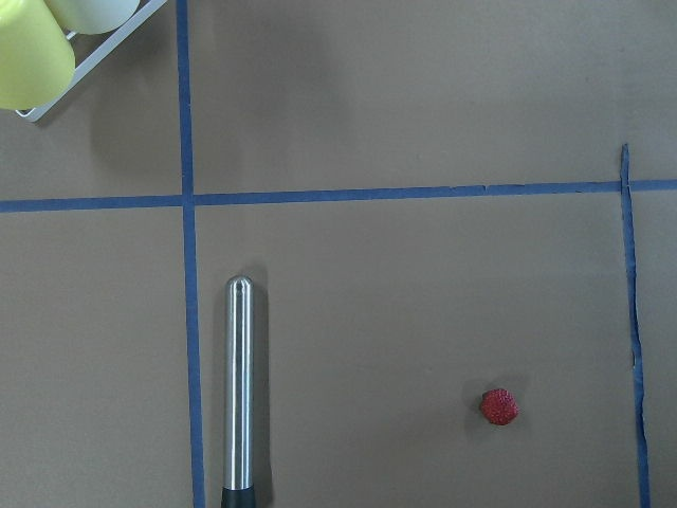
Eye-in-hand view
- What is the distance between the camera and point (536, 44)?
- 0.457 meters
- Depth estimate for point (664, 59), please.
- 0.467 meters
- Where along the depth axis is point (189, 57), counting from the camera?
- 0.431 meters
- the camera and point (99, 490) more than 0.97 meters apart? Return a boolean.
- False
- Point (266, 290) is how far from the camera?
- 0.429 meters
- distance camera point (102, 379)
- 0.415 meters
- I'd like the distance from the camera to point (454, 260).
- 0.443 meters
